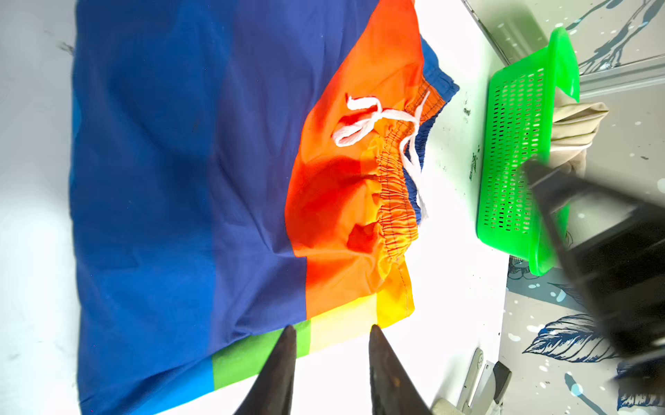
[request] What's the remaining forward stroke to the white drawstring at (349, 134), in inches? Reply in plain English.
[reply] I'd say 4.5 in.
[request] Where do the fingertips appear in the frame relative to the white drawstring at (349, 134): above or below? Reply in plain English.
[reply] The fingertips appear below the white drawstring at (349, 134) in the frame.
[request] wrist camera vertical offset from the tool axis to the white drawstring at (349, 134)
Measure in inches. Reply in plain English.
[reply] You need 2.0 in up.
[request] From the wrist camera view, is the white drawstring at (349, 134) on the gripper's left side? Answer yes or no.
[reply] No
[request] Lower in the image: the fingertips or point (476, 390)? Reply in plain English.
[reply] Point (476, 390) is lower in the image.
